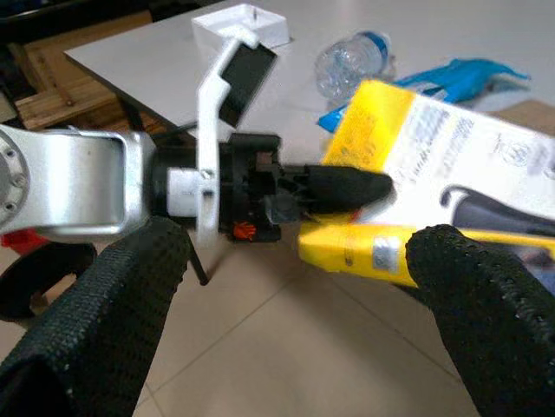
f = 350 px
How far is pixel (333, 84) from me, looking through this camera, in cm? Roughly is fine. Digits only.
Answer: 32
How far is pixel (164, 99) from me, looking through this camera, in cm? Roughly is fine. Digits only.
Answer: 41
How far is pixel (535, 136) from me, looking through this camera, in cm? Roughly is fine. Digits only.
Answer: 19
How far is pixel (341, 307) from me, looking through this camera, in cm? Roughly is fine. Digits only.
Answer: 91
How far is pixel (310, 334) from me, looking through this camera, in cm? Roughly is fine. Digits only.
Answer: 87
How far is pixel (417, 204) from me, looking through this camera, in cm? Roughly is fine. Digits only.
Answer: 19
